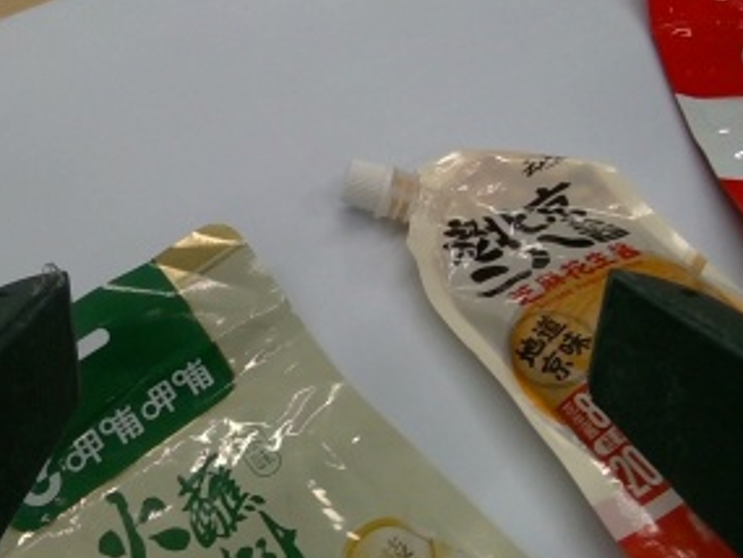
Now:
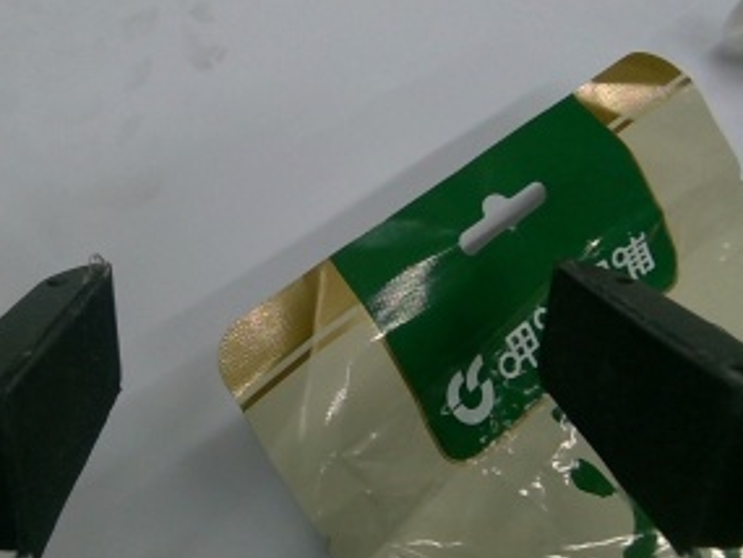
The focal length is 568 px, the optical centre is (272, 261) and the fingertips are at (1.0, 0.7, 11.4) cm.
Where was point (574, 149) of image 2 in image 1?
[141, 300]
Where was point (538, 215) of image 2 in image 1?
[100, 352]
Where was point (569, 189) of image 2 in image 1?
[131, 331]
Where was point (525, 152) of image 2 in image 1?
[105, 302]
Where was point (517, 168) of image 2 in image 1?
[96, 314]
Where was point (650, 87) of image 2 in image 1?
[213, 250]
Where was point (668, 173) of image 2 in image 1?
[221, 313]
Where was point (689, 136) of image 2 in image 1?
[242, 285]
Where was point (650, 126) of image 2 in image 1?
[208, 279]
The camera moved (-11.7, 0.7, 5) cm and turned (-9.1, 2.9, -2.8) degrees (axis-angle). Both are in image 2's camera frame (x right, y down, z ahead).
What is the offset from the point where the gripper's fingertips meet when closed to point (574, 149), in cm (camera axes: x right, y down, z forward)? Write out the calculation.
Match in image 1: (141, 300)
Lens distortion: small
Corrected for the turn = (141, 300) rotated by (9.1, -2.9, 2.8) degrees = (110, 202)
Parallax in x = 110 - 574 = -464 px
Pixels from centre = 110 - 272 = -162 px
Depth = (focal length * move right - pixels from centre * move ahead) / parallax = (568 * (-11.7) - (-162) * 5) / (-464) = (-6645.6 - (-810)) / (-464) = -5835.6 / (-464) = 12.6 cm
Right of the camera = (x - centre x) * depth / focal length = (574 - 272) * 12.6 / 568 = 6.7 cm
Down from the camera = (y - centre y) * depth / focal length = (149 - 261) * 12.6 / 568 = -2.5 cm
Offset = (right, down, depth) - fingertips = (6.7, -2.5, 12.6) - (1.0, 0.7, 11.4) = (5.7, -3.2, 1.2) cm
Would the fingertips close on that exact spot? no
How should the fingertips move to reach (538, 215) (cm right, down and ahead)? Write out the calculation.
Match in image 1: (100, 352)
Lens distortion: small
Corrected for the turn = (100, 352) rotated by (9.1, -2.9, 2.8) degrees = (68, 253)
Parallax in x = 68 - 538 = -470 px
Pixels from centre = 68 - 272 = -204 px
Depth = (focal length * move right - pixels from centre * move ahead) / parallax = (568 * (-11.7) - (-204) * 5) / (-470) = (-6645.6 - (-1020)) / (-470) = -5625.6 / (-470) = 12.0 cm
Right of the camera = (x - centre x) * depth / focal length = (538 - 272) * 12.0 / 568 = 5.6 cm
Down from the camera = (y - centre y) * depth / focal length = (215 - 261) * 12.0 / 568 = -1.0 cm
Offset = (right, down, depth) - fingertips = (5.6, -1.0, 12.0) - (1.0, 0.7, 11.4) = (4.6, -1.7, 0.6) cm
Would the fingertips close on that exact spot? maybe
